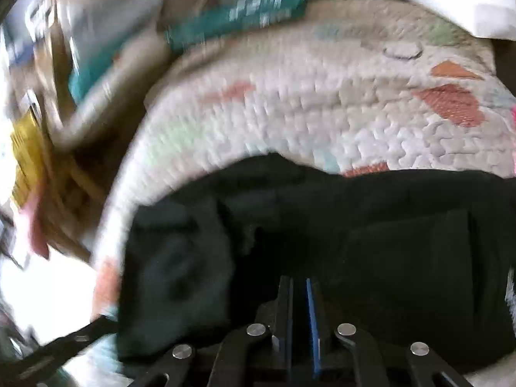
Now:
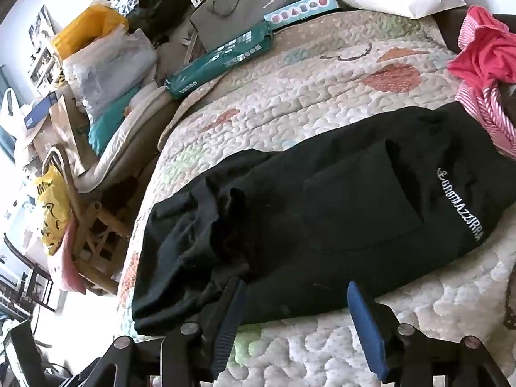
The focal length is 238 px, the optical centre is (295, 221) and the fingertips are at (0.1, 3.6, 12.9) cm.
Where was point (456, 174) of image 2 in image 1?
out of view
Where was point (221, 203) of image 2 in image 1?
[236, 241]
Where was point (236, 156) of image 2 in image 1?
[256, 161]
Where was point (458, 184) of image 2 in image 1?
out of view
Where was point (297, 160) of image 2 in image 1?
[347, 200]
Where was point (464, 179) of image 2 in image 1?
out of view
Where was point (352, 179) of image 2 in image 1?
[416, 249]
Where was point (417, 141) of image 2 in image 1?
[499, 227]
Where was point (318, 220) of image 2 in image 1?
[365, 293]
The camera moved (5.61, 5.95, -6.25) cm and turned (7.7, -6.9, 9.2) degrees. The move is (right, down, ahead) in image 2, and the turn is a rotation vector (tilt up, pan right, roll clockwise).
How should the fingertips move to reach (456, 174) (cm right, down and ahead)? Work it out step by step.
Match in image 1: out of view, so can't triangulate
Depth by eye ≈ 14.4 cm
Right of the camera ≈ 11.9 cm
Down from the camera ≈ -3.5 cm
From the fingertips = (right, down, depth) − fingertips = (11.9, -3.5, 14.4) − (0.1, 3.6, 12.9) = (11.8, -7.1, 1.5) cm
Would the fingertips close on that exact spot? no
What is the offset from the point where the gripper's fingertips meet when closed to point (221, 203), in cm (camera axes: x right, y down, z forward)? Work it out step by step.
Match in image 1: (236, 241)
Lens distortion: small
With the camera's turn undone = (236, 241) rotated by (-7.7, 6.9, -9.2) degrees = (271, 280)
Parallax in y = 280 − 203 = 77 px
Pixels from centre = 280 − 221 = 59 px
Depth = (focal length × move down − pixels from centre × move ahead) / parallax = (238 × 5.95 − 59 × (-6.25)) / 77 = (1416.1 − (-368.75)) / 77 = 1784.85 / 77 = 23.2 cm
Right of the camera ≈ -7.5 cm
Down from the camera ≈ -1.8 cm
From the fingertips = (right, down, depth) − fingertips = (-7.5, -1.8, 23.2) − (0.1, 3.6, 12.9) = (-7.6, -5.4, 10.3) cm
Would the fingertips close on that exact spot? no
